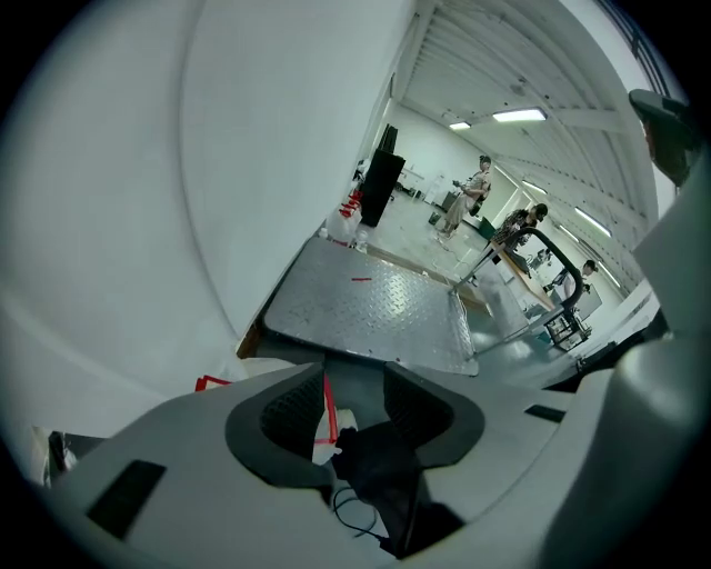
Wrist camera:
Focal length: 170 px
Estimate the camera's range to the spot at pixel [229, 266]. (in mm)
359
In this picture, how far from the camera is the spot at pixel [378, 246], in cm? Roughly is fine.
212
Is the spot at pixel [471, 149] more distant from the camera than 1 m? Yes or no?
yes
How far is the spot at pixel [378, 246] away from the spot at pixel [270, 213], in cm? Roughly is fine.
177
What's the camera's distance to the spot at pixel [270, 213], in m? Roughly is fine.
0.47
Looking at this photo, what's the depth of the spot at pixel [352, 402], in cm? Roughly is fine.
63
